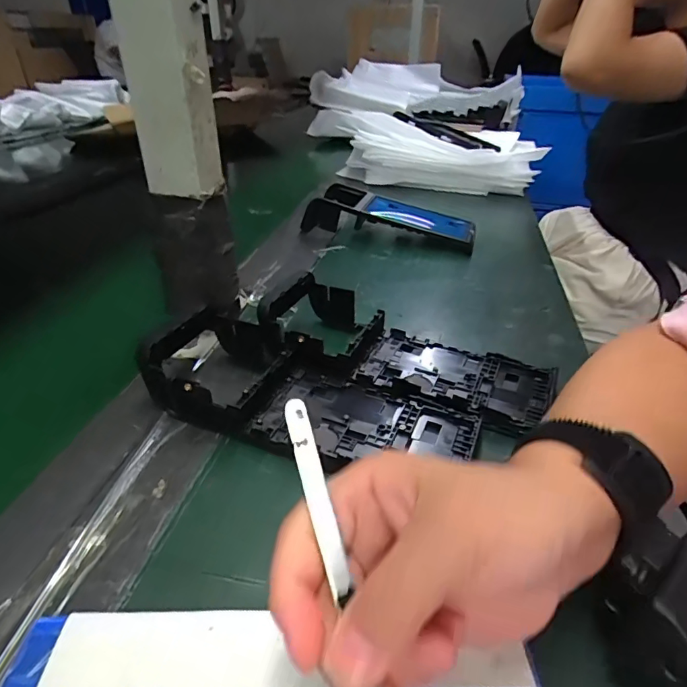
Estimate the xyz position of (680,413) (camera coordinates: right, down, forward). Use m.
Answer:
(0.183, 0.038, 0.260)

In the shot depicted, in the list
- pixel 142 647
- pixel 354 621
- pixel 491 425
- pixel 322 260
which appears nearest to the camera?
pixel 354 621

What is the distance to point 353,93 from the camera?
47.15 inches

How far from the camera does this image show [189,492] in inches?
10.57

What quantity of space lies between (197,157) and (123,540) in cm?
24.2

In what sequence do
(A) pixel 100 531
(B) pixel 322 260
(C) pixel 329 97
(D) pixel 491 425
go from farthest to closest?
1. (C) pixel 329 97
2. (B) pixel 322 260
3. (D) pixel 491 425
4. (A) pixel 100 531

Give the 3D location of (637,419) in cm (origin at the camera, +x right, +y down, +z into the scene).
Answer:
(16.6, 4.3, 27.0)

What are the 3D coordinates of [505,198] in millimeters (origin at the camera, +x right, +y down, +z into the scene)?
(271, -243, 801)

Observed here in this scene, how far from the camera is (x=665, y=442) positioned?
26.3 centimetres

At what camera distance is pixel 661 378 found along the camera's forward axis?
268 millimetres

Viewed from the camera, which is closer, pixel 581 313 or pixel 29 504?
pixel 29 504

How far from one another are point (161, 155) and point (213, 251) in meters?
0.074

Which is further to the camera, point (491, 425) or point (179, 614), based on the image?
point (491, 425)

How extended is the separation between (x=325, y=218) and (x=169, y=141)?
292mm

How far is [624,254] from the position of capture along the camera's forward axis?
0.883 metres

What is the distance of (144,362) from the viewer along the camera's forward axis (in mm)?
303

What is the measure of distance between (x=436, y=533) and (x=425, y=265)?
1.385 ft

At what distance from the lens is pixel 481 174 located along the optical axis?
772 millimetres

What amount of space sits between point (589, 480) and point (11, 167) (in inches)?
56.79

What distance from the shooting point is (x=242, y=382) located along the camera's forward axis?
0.357 m

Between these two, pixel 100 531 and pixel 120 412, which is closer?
pixel 100 531

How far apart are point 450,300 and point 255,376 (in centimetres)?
21.2

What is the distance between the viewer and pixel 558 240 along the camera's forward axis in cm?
96.0
